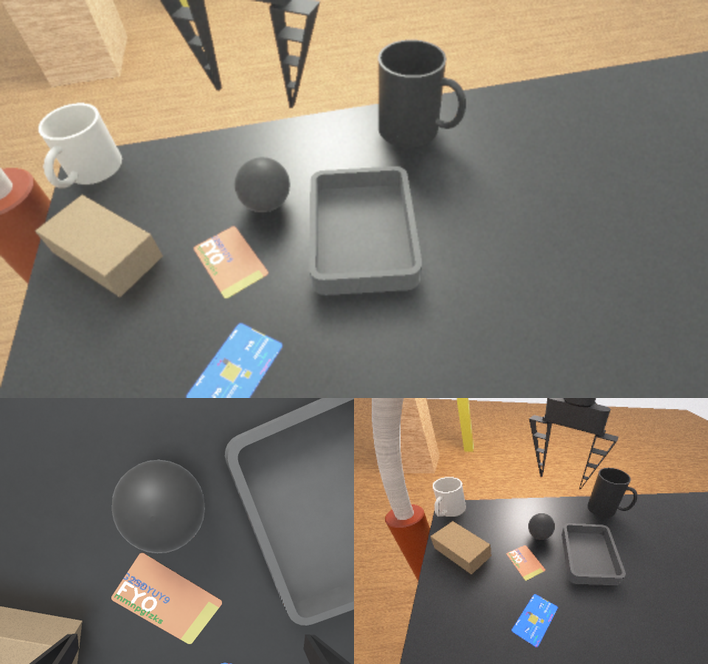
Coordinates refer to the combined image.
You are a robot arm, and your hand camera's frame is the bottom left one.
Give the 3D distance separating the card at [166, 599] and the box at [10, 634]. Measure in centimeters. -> 12.9 cm
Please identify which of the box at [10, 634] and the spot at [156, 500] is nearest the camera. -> the spot at [156, 500]
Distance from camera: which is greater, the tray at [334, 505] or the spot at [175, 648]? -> the spot at [175, 648]
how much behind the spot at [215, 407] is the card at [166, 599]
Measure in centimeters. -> 4.9 cm
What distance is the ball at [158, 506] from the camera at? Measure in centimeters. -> 21.9 cm
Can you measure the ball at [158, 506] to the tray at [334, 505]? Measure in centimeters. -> 15.0 cm
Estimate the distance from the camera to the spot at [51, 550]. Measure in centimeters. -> 30.4 cm
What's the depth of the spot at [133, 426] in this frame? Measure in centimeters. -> 26.9 cm
